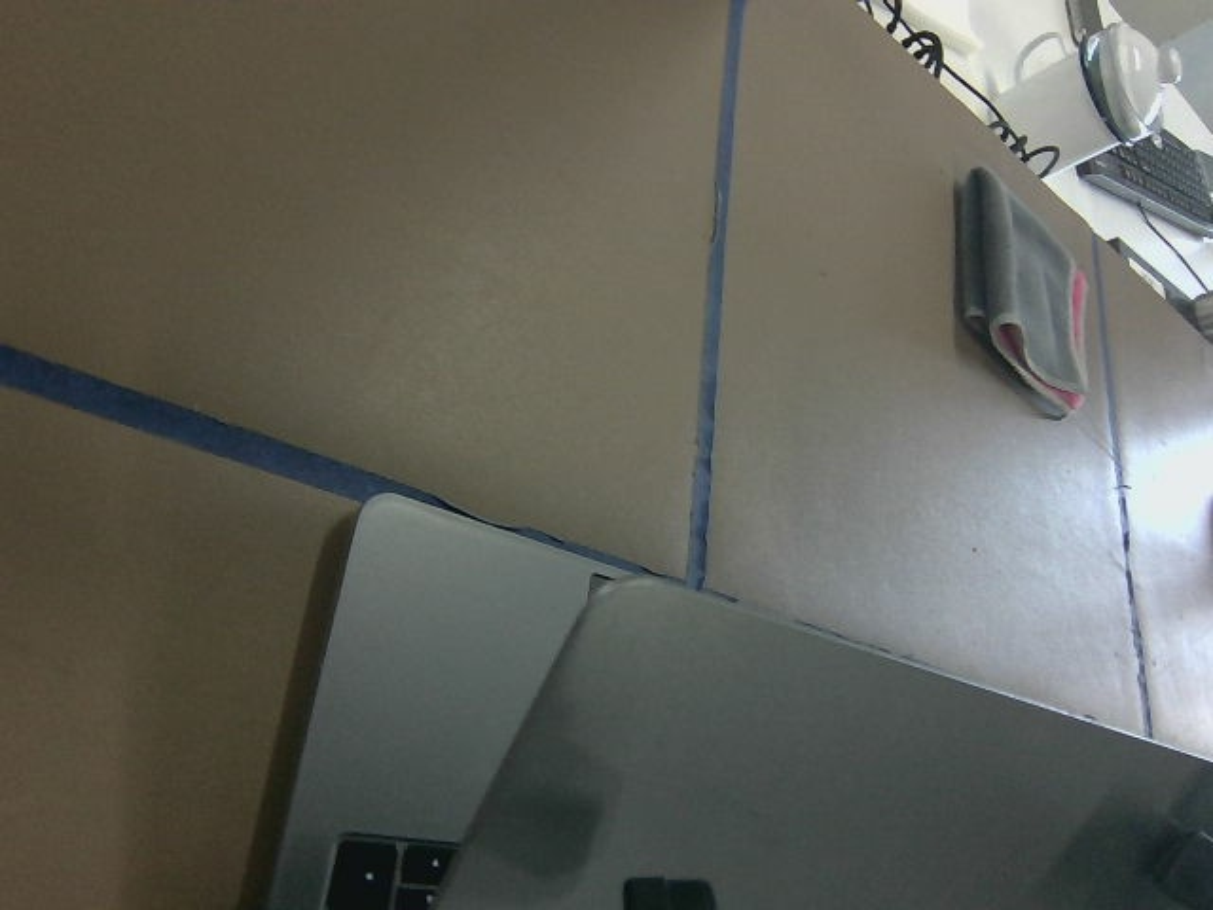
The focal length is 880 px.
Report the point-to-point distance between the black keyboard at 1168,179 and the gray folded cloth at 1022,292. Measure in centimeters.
79
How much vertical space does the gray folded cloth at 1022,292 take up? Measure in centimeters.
3
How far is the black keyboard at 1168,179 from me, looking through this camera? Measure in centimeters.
114
